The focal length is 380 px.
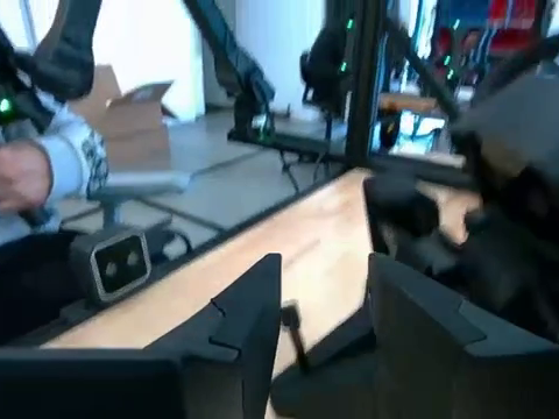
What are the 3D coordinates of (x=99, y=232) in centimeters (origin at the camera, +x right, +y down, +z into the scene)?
(-13.4, 1.7, 28.9)

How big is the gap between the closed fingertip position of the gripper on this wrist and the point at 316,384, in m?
0.06

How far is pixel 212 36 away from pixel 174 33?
11.010 feet

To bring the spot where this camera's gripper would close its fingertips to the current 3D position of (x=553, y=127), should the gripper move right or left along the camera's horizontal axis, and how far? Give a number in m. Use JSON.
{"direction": "right", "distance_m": 0.063}

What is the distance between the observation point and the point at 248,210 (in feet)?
7.36

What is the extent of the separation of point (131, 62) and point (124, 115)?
2.504 feet

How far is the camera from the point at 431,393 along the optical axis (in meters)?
0.07

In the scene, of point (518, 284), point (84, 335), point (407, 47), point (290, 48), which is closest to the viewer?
point (518, 284)

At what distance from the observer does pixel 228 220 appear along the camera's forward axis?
210.4 centimetres

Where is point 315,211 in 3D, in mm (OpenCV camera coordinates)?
(44, 2, 460)

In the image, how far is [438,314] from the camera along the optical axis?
67 mm

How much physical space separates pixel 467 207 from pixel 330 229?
7.88 inches

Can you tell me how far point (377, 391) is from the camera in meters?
0.13

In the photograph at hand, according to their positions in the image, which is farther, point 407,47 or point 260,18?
point 260,18

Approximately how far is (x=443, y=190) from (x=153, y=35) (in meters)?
3.57

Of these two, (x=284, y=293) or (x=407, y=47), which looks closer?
(x=284, y=293)

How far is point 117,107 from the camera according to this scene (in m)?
2.81

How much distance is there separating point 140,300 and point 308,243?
0.545ft

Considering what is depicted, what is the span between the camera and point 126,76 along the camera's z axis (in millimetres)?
3329

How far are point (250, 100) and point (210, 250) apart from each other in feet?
1.39

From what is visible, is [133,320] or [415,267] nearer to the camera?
[415,267]

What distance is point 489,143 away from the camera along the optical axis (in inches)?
4.65

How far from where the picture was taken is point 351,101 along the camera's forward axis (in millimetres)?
587

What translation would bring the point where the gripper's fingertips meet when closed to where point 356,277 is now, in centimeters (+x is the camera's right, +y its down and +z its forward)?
(5.2, 4.2, 22.4)

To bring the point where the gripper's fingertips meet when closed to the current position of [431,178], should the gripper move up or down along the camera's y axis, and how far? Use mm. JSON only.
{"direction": "up", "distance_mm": 65}

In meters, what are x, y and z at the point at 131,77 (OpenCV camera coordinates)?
(-1.293, -1.157, 3.369)

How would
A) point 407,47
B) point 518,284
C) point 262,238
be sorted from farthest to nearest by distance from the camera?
point 407,47 > point 262,238 > point 518,284
